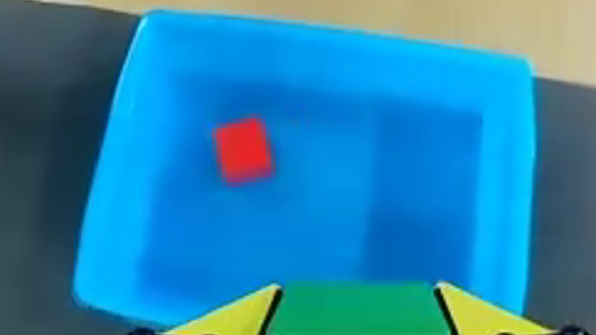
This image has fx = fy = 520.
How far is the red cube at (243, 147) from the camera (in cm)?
30.0
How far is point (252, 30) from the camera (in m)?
0.276
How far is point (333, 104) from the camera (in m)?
0.335
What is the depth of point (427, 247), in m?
0.311
